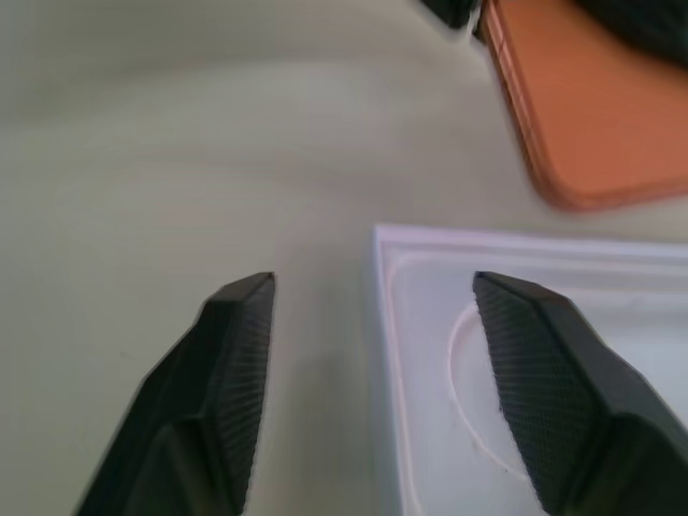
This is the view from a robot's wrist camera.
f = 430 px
please estimate depth for the point at 226,321
Spell it out.
=> seventy-one millimetres
Estimate depth: the point at 263,358. Spell it out.
=> eighty-seven millimetres
From where this photo was taken, how far away is the point at 405,315? Spell it out.
=> one hundred forty-one millimetres
